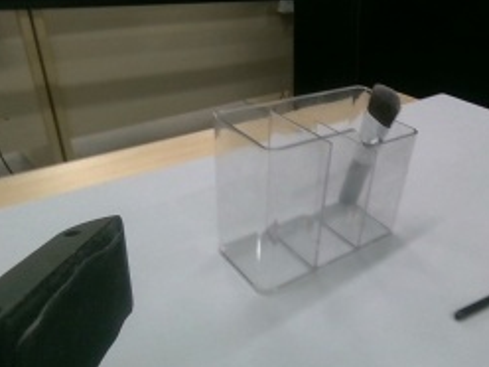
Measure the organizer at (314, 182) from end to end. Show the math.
True size ≈ 13.3 cm
Opposite edges: (217, 206), (407, 171)
Size in the image = √((407 − 217)² + (206 − 171)²) = 193 px
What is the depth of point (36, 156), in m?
1.344
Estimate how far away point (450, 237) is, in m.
0.336
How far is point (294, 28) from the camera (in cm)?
138.6
